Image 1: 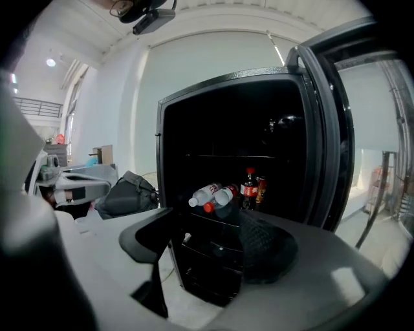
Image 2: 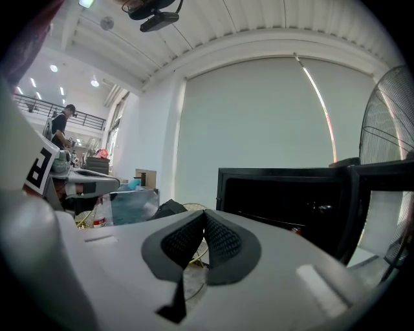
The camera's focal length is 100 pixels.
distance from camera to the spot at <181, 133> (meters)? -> 1.275 meters
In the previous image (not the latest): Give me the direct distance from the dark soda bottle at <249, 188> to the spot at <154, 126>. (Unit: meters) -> 1.036 meters
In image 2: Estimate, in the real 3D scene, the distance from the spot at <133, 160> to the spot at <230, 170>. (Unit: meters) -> 1.708 meters
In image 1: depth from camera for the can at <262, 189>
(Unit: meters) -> 0.370 meters
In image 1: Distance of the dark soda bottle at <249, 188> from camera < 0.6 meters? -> Yes
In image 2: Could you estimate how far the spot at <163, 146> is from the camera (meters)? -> 1.108 meters
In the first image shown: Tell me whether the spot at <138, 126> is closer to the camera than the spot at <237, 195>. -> No
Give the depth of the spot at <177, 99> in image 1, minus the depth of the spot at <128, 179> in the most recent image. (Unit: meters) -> -1.268 meters
